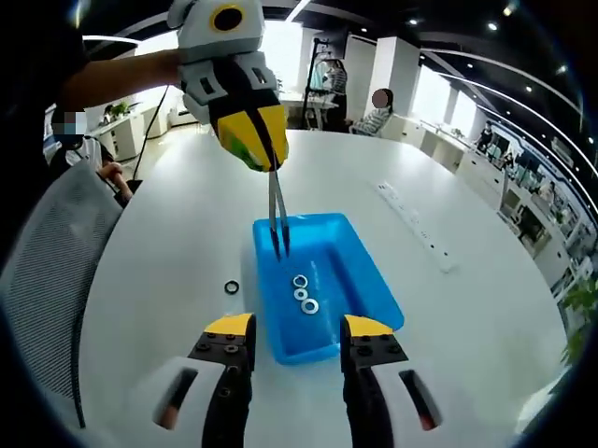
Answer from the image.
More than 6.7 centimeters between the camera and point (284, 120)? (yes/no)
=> Yes.
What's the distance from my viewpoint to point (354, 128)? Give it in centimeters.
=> 186.0 centimeters.
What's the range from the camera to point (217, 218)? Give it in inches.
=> 12.0 inches.
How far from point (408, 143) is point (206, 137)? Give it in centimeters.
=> 329.2 centimeters.
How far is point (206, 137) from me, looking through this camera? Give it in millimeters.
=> 631 millimeters.
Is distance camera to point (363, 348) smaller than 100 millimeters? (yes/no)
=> Yes.
